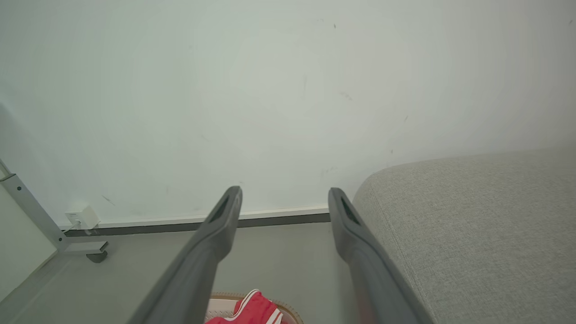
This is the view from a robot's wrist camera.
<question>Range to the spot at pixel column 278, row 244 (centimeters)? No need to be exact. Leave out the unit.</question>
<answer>76</answer>
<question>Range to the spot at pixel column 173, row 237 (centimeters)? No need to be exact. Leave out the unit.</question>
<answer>86</answer>
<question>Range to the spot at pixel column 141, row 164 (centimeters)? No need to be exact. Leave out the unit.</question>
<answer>74</answer>
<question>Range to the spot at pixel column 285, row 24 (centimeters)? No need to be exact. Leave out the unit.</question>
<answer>51</answer>
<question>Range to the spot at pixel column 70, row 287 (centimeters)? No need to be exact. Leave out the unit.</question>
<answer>72</answer>
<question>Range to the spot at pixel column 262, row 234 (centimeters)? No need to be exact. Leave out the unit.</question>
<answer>81</answer>
